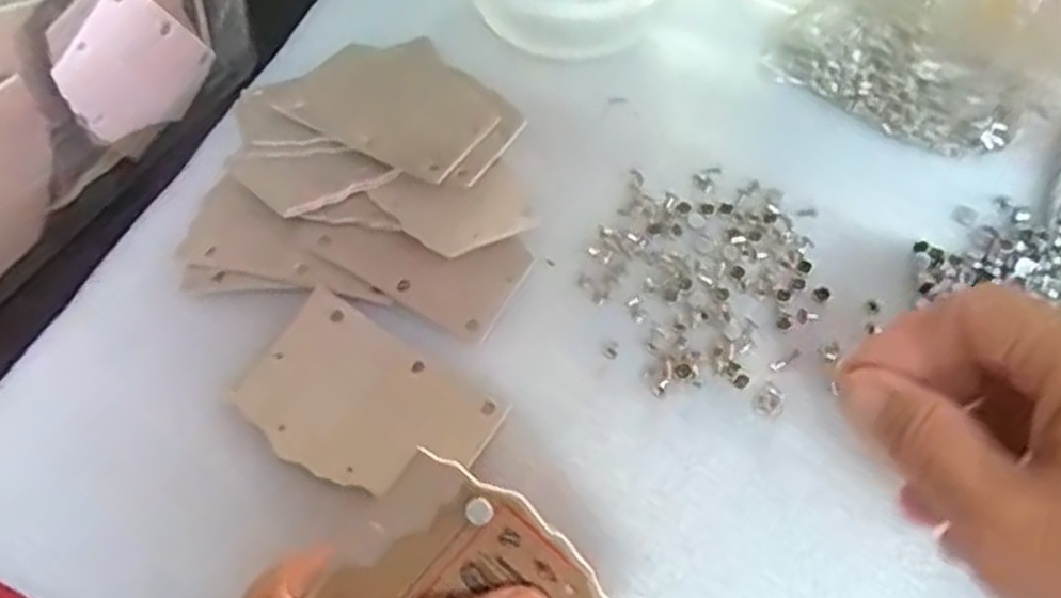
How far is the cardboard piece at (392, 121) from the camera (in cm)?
34.7
